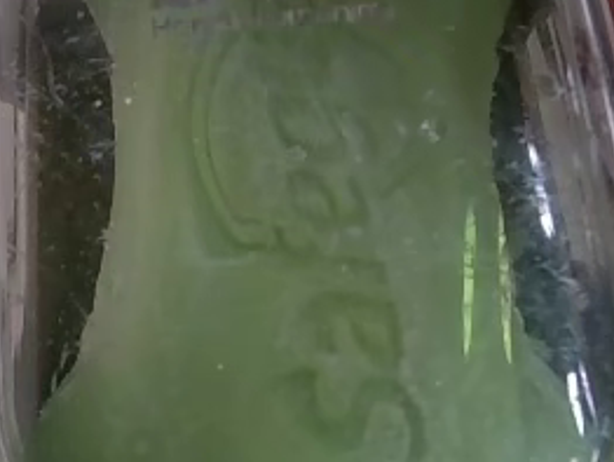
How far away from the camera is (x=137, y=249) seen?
0.08 meters

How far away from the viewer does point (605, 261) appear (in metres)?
0.08

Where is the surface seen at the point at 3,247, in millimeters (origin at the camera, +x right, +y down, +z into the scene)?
(-26, 1, 76)

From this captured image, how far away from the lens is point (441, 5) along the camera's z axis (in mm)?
82

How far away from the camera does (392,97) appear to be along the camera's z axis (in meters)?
0.08

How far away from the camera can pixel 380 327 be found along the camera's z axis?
0.07 meters

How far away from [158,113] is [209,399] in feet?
0.08

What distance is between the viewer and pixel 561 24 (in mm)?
83

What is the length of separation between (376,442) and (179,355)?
0.055 ft

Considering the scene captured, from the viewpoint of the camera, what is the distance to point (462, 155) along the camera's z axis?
0.08 m

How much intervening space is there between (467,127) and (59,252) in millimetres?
36

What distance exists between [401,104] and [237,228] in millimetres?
18

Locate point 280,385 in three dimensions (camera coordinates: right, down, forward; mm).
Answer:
(-2, 12, 73)

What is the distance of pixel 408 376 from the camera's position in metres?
0.07

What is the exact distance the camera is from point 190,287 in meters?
0.07

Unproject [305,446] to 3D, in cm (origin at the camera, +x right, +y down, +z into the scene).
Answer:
(0.0, 1.7, 7.2)

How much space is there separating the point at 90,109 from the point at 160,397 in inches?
1.03

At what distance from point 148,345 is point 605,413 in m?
0.04
